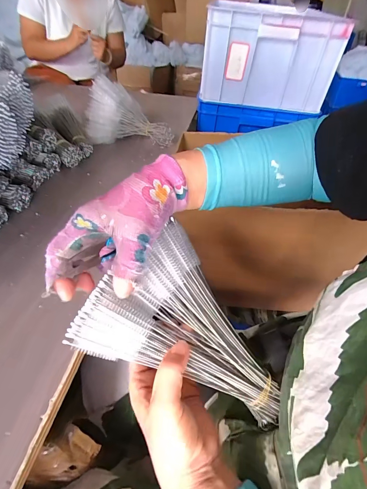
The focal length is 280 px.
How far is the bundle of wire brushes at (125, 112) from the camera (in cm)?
70.5
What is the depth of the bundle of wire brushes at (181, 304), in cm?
27.6
